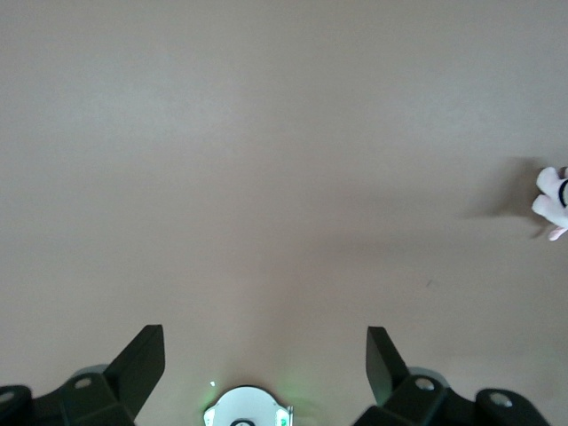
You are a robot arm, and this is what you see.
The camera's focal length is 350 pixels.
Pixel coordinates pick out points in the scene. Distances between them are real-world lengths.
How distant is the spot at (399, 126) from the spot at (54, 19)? 65.1 cm.
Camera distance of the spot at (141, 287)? 70.6 cm.
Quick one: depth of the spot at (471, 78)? 64.3 cm.
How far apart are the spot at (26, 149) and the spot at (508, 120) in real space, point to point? 92.3 cm.
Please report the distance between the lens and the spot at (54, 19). 60.0 cm.
